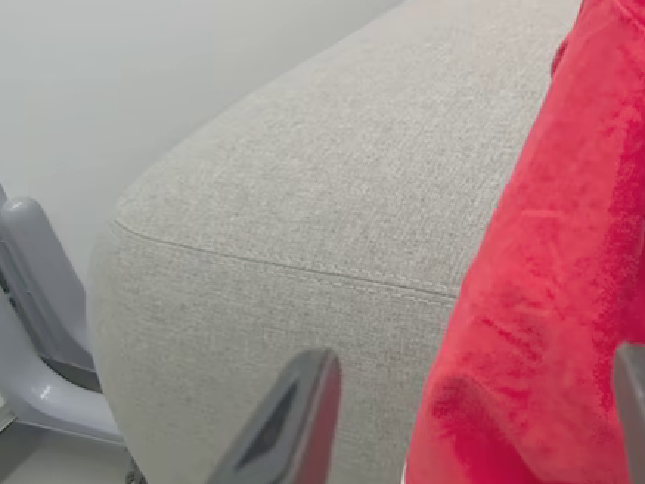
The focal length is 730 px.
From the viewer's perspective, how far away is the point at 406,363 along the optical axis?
33.3 centimetres

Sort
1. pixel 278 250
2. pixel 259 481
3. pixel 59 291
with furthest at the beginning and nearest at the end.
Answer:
pixel 59 291, pixel 278 250, pixel 259 481

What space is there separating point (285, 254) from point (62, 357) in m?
0.502

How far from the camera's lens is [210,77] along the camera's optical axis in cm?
93.5

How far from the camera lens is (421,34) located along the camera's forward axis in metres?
0.559

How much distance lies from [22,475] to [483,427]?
0.712 m

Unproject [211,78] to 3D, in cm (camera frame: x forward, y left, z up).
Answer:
(94.1, 12.4, 19.2)

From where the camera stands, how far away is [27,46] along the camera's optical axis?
2.429ft

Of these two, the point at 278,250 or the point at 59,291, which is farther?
the point at 59,291

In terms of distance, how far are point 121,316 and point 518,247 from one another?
1.059 feet

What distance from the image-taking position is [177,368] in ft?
1.399

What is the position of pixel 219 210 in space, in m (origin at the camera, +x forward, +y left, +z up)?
(0.424, 0.053, 0.016)

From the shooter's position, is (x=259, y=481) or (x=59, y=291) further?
(x=59, y=291)

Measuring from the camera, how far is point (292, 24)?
3.442 ft

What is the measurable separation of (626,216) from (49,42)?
2.293ft

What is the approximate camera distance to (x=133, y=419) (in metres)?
0.490

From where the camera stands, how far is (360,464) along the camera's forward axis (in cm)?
37.2

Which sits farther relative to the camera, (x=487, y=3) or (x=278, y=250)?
(x=487, y=3)

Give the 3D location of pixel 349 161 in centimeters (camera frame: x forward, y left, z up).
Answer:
(41.2, -1.6, 4.4)

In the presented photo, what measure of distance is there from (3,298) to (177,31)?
344mm

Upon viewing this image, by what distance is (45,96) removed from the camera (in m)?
0.764

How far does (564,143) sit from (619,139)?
15mm

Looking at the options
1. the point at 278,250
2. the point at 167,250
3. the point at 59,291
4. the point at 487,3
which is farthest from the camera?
the point at 59,291
